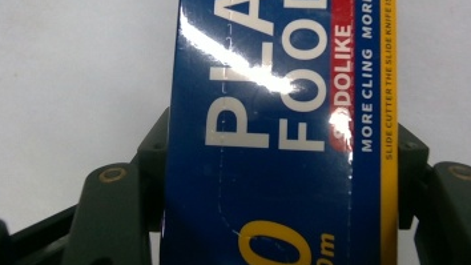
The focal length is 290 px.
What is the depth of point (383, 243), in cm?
5.7
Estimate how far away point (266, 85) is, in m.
0.060
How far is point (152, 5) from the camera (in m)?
0.126
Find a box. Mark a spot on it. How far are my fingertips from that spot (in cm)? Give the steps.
Where the fingertips would meet: pixel (276, 133), depth ≈ 11.2 cm
Box: pixel (278, 117), depth ≈ 5.9 cm
Forward = object depth - fingertip depth = 5.9 - 11.2 = -5.3 cm
Right of the fingertips ≈ -0.4 cm
Down from the fingertips ≈ -0.7 cm
Distance = sqrt(forward^2 + right^2 + down^2) = sqrt((-5.3)^2 + (-0.4)^2 + (-0.7)^2) = 5.4 cm
